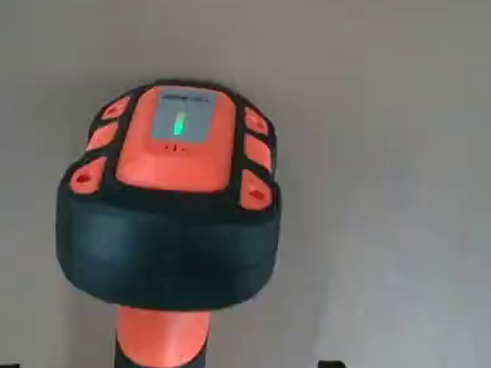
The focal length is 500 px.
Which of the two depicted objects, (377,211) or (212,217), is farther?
(377,211)

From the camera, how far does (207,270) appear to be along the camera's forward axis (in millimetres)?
134

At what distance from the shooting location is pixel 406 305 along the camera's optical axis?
23.2cm

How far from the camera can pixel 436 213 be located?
22.7cm

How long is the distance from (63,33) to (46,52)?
11 mm

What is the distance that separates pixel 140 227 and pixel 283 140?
102mm

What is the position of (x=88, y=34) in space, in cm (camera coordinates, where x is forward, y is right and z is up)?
(20.8, -6.7, 6.4)

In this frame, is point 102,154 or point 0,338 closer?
point 102,154

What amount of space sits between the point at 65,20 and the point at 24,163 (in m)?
0.064

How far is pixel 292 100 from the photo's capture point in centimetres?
21.7

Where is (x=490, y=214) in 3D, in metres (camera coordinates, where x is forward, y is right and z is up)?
(0.229, 0.107, -0.014)

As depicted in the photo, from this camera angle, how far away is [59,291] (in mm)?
221

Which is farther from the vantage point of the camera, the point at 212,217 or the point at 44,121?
the point at 44,121

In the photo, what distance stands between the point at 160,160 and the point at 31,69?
0.101 meters

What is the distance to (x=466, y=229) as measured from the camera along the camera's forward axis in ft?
0.751

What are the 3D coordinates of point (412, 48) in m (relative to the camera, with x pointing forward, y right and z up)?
(0.218, 0.070, 0.057)

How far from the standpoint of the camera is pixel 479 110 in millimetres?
223

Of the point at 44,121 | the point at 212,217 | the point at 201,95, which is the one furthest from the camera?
the point at 44,121

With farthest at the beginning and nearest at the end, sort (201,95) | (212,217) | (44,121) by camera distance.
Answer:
(44,121) → (201,95) → (212,217)

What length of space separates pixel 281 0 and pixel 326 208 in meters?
0.091

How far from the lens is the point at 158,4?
208 millimetres

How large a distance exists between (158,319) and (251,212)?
44 mm

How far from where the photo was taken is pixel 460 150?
0.224 meters
